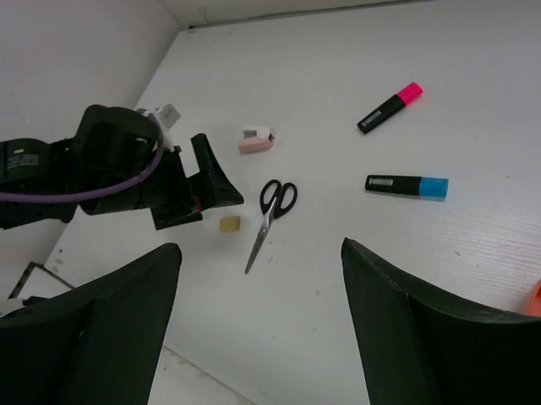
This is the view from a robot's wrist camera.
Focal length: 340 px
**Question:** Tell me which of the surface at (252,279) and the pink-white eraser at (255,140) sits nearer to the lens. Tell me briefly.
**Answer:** That would be the surface at (252,279).

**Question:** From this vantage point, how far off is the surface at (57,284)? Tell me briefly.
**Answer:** Depth: 69.2 centimeters.

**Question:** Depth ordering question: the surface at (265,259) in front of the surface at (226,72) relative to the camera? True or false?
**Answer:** True.

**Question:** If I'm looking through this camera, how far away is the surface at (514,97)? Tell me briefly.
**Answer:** Roughly 44.1 centimeters from the viewpoint.

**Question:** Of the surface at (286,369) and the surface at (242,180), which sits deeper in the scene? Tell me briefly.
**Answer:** That would be the surface at (242,180).

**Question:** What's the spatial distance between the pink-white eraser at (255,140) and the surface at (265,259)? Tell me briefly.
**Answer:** Looks like 21.0 centimeters.

